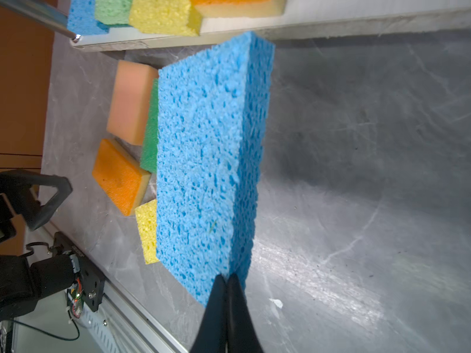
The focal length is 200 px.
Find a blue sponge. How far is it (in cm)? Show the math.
Location: (214, 94)
Edges: (193, 296), (218, 45)
Span in the image = sqrt((218 - 193)**2 + (296 - 45)**2) = 252 px
Physical span ~ 11.8 cm
Distance from the camera = focal length * physical span / span in the image = 200 * 11.8 / 252 = 9.4 cm
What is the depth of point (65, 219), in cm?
44.4
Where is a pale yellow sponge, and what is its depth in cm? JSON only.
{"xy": [155, 16], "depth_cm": 17.2}
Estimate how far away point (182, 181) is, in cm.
11.2
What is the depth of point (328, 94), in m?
0.17
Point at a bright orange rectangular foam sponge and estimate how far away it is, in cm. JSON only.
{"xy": [118, 173], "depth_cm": 30.4}
